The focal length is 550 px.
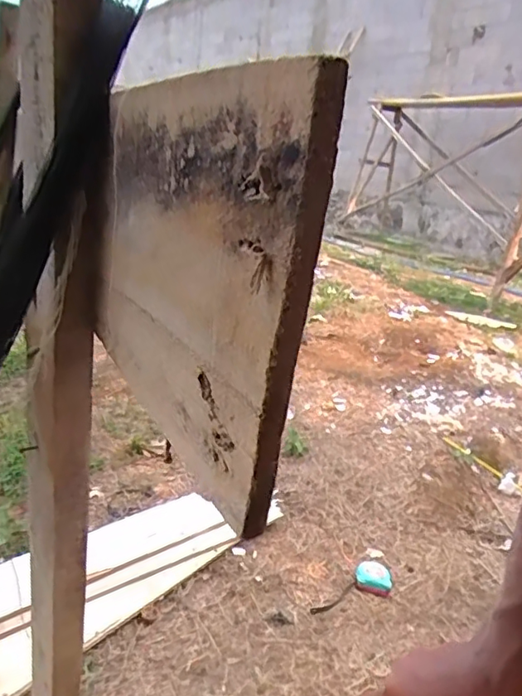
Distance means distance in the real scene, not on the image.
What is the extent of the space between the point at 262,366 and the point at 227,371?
28 millimetres

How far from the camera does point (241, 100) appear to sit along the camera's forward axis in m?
0.181

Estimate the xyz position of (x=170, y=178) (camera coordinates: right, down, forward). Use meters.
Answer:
(-0.040, -0.075, 0.244)

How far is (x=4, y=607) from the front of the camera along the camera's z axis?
914mm

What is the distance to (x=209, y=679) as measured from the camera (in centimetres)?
85.8

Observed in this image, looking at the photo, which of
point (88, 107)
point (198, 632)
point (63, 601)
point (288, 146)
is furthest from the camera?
point (198, 632)

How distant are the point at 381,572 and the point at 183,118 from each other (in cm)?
108.4

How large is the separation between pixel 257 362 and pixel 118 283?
0.179 meters

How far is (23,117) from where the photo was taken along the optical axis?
0.354 meters

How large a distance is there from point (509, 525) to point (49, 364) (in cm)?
133.1

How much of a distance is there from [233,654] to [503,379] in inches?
64.34

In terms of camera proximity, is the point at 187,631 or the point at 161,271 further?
the point at 187,631

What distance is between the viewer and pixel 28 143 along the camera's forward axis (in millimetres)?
367

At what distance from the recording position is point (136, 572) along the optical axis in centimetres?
104.3

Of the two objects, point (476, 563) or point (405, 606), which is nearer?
point (405, 606)

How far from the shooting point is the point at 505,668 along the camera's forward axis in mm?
375

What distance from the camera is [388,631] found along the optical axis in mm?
998

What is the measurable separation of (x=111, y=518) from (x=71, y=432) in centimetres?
87.7

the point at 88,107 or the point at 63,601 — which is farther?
the point at 63,601

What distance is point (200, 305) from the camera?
22.3cm

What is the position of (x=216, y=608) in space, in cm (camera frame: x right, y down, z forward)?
(-8.1, 47.8, 101.0)

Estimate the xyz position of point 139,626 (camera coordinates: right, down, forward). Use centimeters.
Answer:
(-20.9, 47.9, 94.7)

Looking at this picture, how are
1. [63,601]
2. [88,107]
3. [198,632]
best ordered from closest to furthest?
1. [88,107]
2. [63,601]
3. [198,632]
